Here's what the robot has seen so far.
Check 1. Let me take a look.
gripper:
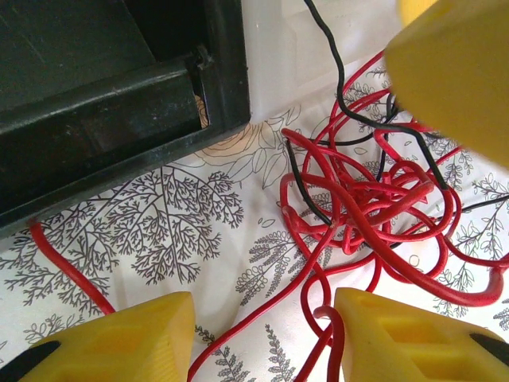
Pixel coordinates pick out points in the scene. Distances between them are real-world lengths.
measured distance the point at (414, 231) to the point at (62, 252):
14.6 cm
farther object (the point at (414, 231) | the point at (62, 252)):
The point at (414, 231)
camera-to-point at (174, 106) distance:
8.3 cm
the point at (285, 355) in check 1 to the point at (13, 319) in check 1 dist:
9.4 cm
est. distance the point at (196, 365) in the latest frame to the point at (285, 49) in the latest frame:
10.9 cm
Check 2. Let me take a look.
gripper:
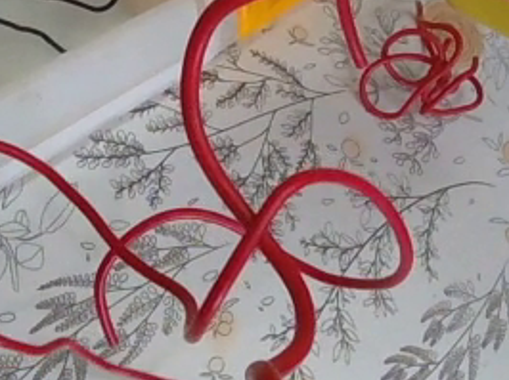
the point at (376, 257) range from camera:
30.0 cm
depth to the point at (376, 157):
31.6 cm
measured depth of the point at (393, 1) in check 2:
35.1 cm
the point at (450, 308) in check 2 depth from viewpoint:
30.9 cm
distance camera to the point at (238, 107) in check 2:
29.2 cm
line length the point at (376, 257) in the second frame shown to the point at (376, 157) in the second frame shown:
4.4 cm
